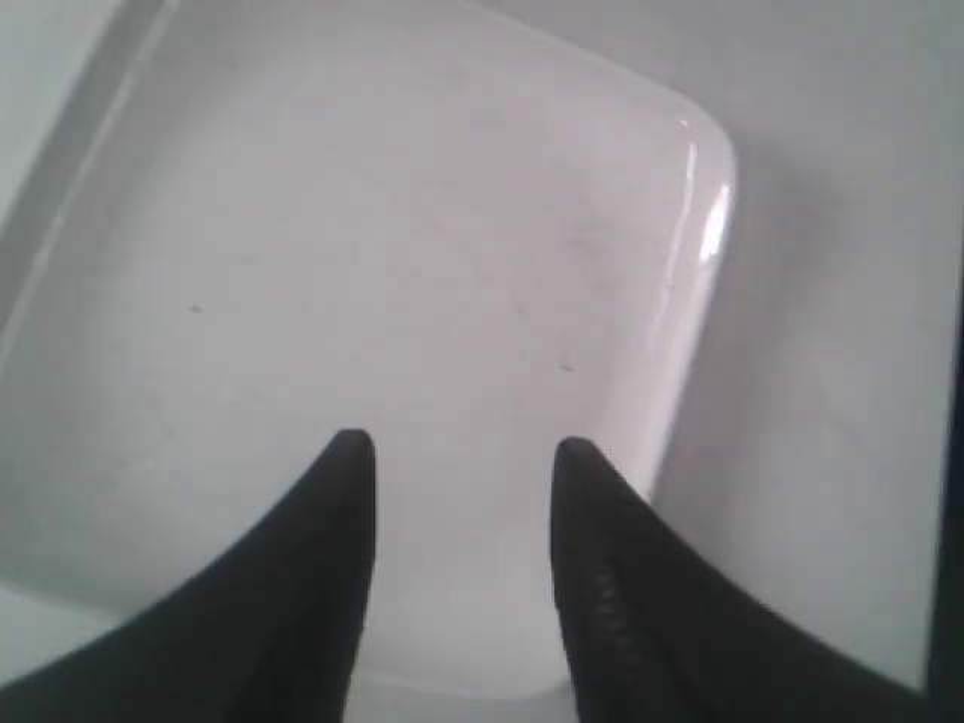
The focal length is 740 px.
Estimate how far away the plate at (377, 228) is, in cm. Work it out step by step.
True size: about 23.9 cm
Edge pixels: (54, 238), (669, 422)
Size in pixels = sqrt((669 - 54)^2 + (422 - 238)^2) = 642 px
Depth = focal length * true size / size in pixels = 740 * 23.9 / 642 = 27.5 cm
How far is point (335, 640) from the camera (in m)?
0.086
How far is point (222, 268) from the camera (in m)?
0.274
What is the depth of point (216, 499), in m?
0.260
